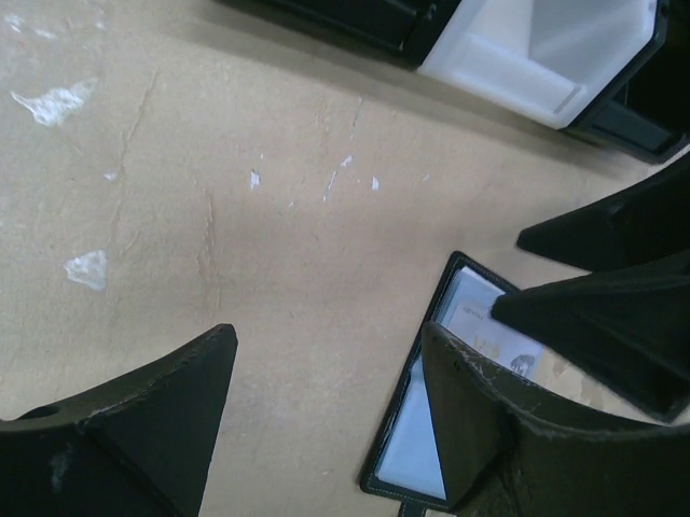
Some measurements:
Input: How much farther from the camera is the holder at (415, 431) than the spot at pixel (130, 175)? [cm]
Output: 7.2 cm
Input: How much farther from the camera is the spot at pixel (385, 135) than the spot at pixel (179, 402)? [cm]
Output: 15.1 cm
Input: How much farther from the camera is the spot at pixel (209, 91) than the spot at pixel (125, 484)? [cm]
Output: 12.8 cm
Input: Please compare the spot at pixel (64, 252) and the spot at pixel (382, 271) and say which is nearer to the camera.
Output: the spot at pixel (64, 252)
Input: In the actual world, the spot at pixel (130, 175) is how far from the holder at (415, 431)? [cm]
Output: 21.3 cm
